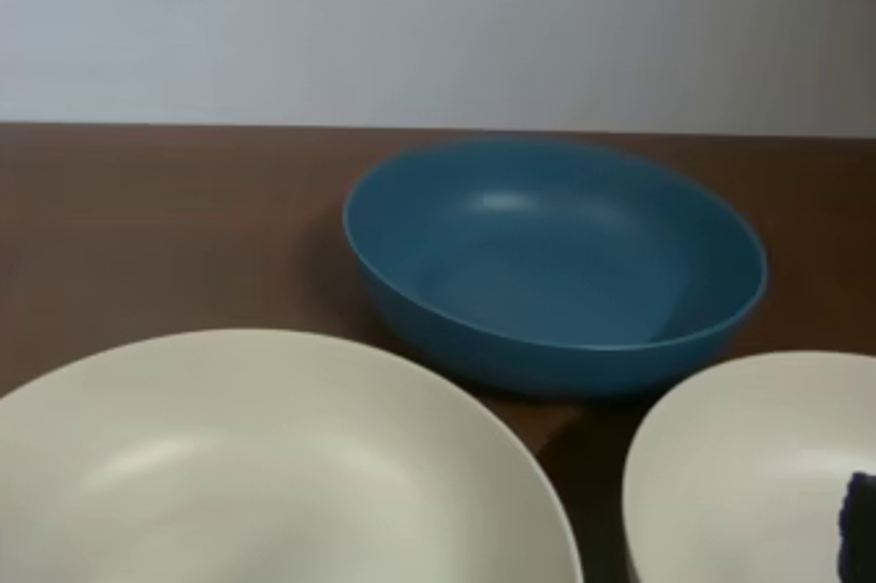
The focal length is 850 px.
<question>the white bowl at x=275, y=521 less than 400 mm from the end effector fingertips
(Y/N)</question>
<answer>Y.</answer>
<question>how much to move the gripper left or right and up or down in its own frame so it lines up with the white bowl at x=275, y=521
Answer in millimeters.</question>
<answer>44 mm left / 158 mm down.</answer>
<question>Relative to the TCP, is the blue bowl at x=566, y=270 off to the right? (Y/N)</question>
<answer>Y.</answer>
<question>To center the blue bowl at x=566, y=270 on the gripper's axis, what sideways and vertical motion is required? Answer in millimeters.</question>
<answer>93 mm right / 148 mm down.</answer>
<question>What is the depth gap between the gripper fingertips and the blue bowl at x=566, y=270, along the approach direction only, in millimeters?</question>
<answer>~342 mm.</answer>
